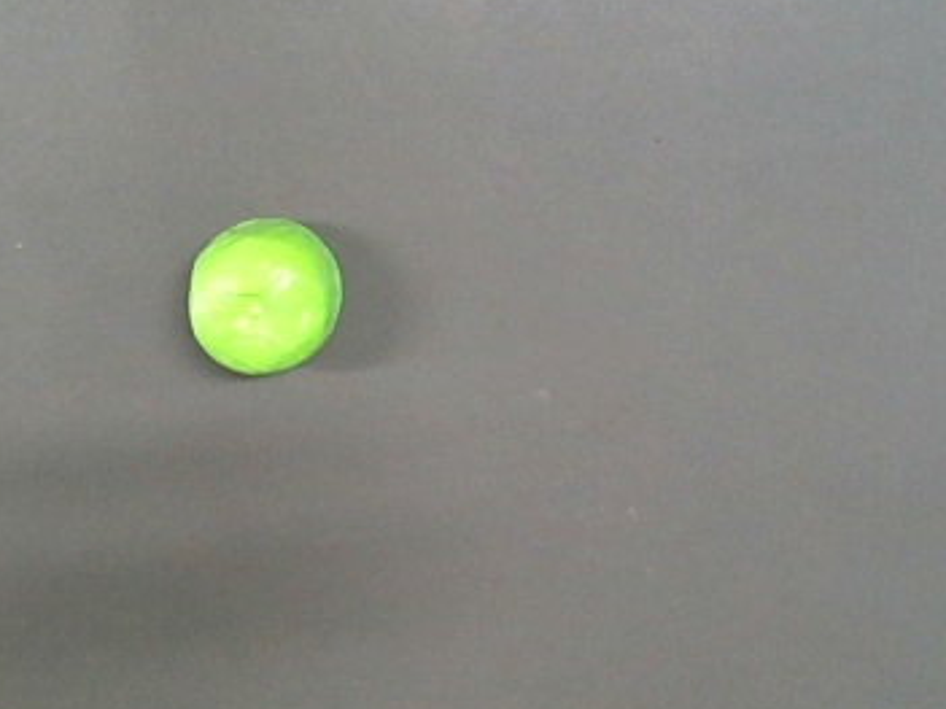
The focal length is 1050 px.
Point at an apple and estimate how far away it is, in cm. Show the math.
Position in the image: (262, 295)
Edge pixels: (265, 219), (265, 376)
Span in pixels = 376 - 219 = 157 px
Actual span ≈ 7.5 cm
Depth = focal length × actual span / span in pixels = 1050 × 7.5 / 157 = 50.2 cm
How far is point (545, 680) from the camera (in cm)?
62.1
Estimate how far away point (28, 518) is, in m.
0.591
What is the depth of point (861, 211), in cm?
55.1
